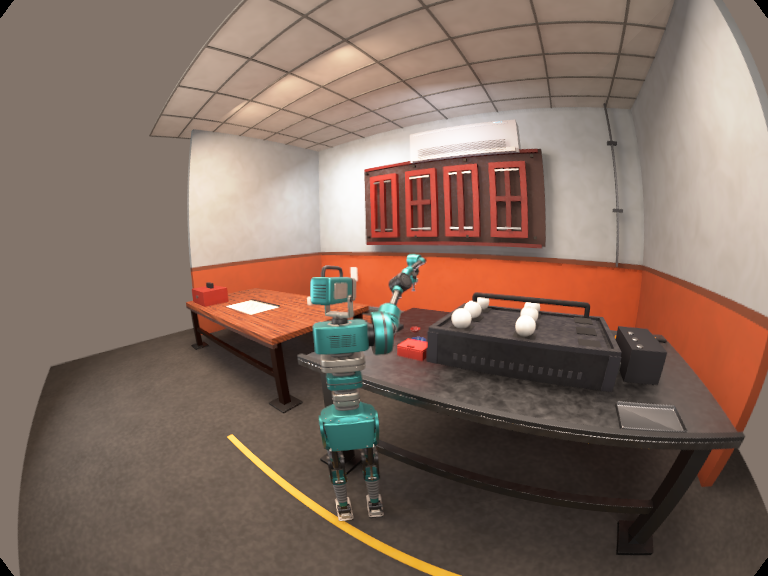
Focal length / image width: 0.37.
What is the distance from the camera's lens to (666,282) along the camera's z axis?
226.7 centimetres

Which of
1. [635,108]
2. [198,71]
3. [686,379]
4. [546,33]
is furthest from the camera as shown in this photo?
[635,108]

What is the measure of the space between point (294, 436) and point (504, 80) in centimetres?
500.5

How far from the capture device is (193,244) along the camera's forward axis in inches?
169.97

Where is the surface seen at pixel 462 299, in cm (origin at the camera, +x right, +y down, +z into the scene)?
(147.8, 21.7, 518.3)

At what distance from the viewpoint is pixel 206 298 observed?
11.645ft

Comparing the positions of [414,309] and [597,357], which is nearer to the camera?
[597,357]

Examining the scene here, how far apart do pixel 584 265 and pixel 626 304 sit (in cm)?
102.8

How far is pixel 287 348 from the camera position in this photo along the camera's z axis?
4126 mm

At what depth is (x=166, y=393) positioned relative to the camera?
2507 mm

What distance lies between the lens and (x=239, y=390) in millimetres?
2812

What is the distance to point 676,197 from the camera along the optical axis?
6.091 ft

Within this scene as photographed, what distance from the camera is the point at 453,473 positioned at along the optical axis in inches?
52.25

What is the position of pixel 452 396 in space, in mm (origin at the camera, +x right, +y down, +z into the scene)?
(330, 522, 1266)

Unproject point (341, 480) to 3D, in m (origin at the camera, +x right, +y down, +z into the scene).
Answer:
(-0.236, 1.068, 1.306)

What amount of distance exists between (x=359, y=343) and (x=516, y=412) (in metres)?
0.760

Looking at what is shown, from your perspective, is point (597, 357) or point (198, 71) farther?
point (198, 71)

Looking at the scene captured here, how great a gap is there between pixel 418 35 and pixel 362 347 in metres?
3.254

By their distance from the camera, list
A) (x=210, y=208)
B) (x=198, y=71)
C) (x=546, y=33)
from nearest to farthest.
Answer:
(x=546, y=33) → (x=198, y=71) → (x=210, y=208)

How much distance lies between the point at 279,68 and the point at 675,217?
5186mm

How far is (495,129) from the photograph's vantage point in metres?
3.919

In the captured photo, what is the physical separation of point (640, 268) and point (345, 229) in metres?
6.096

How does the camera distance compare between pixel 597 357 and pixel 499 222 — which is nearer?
pixel 597 357
